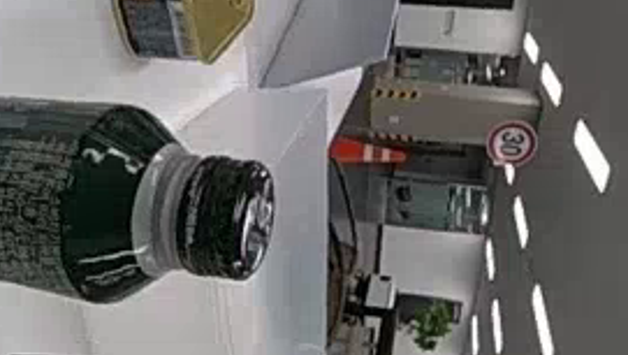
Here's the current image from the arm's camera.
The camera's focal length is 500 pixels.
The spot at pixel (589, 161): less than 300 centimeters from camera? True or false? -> False.
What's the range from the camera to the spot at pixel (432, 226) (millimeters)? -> 11100 millimeters.
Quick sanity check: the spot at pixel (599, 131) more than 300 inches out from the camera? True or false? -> False.
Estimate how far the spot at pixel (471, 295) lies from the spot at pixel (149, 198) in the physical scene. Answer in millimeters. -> 11462 millimeters.
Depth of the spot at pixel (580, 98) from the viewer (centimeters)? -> 576.4 centimeters.
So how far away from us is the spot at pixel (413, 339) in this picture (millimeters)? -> 11038 millimeters.
